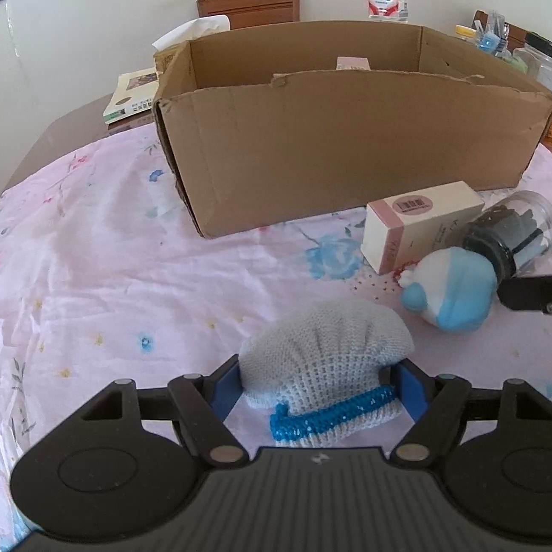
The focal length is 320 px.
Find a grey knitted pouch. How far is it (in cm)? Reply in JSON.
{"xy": [327, 344], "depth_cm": 12.8}
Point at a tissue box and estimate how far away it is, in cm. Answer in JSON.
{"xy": [195, 27], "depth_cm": 34.0}
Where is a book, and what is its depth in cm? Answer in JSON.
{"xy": [130, 96], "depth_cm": 36.8}
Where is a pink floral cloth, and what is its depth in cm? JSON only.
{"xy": [110, 263], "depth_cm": 19.9}
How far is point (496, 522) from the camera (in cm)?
3.6
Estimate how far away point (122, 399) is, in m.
0.07
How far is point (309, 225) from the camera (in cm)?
21.9
